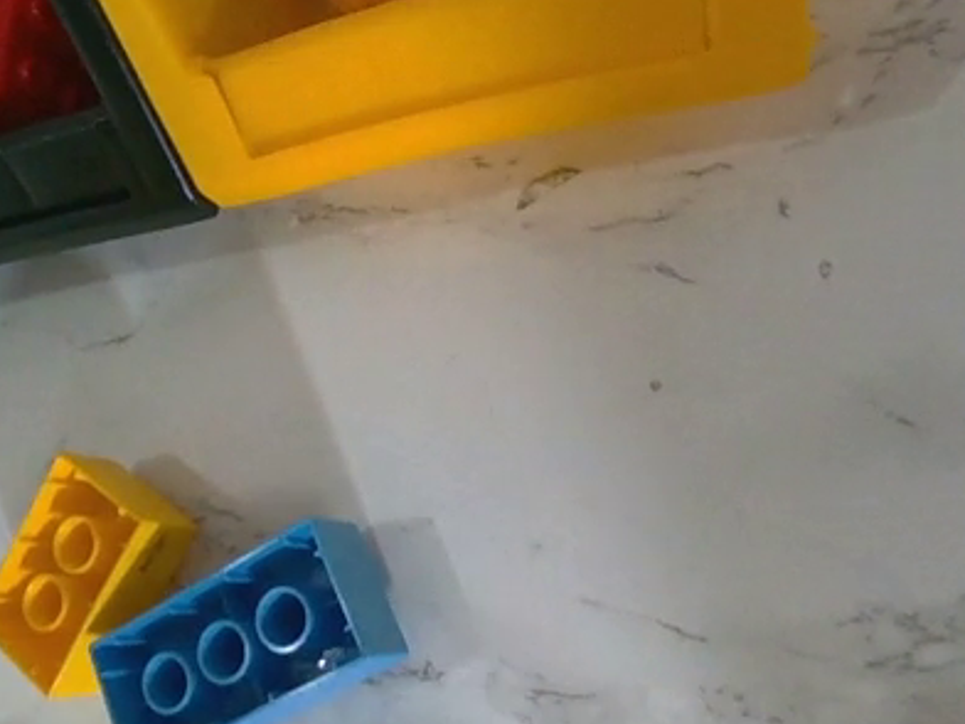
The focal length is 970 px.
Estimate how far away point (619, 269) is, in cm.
19.7
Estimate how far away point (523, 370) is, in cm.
20.3
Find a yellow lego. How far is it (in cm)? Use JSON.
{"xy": [102, 543], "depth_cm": 21.8}
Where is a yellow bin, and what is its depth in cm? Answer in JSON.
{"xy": [284, 94], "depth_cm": 18.4}
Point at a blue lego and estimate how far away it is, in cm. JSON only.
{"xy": [254, 646], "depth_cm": 19.8}
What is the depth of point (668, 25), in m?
0.158
